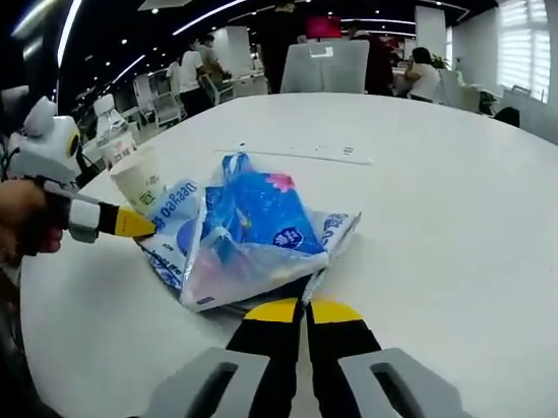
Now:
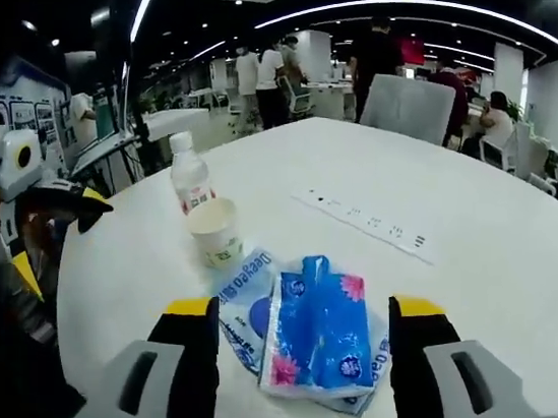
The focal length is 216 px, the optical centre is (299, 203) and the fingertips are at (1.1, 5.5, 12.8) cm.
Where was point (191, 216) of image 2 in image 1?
[115, 167]
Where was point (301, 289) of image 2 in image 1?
[222, 192]
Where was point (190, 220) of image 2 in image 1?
[114, 169]
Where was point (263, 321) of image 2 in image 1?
[189, 239]
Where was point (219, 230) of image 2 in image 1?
[137, 164]
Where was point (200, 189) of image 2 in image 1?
[122, 143]
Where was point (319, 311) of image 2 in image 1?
[240, 193]
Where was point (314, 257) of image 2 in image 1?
[231, 156]
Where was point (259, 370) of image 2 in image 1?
[183, 284]
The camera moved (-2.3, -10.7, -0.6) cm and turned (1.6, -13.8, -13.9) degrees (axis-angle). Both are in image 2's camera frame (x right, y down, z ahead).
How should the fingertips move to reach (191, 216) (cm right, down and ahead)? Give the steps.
Match in image 1: (115, 167)
Lens distortion: too large to triangulate
Depth by eye ≈ 26.6 cm
Right of the camera ≈ -14.5 cm
Down from the camera ≈ 1.7 cm
Offset = (right, down, depth) - fingertips = (-14.5, 1.7, 26.6) - (1.1, 5.5, 12.8) = (-15.6, -3.8, 13.8) cm
Between the fingers? no
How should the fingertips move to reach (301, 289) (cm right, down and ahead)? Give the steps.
Match in image 1: (222, 192)
Lens distortion: small
Corrected for the turn = (222, 192) rotated by (-1.6, 13.8, 13.9) degrees = (280, 187)
Disparity in y = 187 - 289 = -102 px
Pixels from centre = 187 - 203 = -16 px
Depth = (focal length * move down - pixels from centre * move ahead) / disparity = (216 * (-10.7) - (-16) * (-0.6)) / (-102) = (-2311.2 - 9.6) / (-102) = -2320.8 / (-102) = 22.8 cm
Right of the camera ≈ 0.2 cm
Down from the camera ≈ 9.5 cm
Offset = (right, down, depth) - fingertips = (0.2, 9.5, 22.8) - (1.1, 5.5, 12.8) = (-0.9, 4.0, 10.0) cm
Between the fingers? no
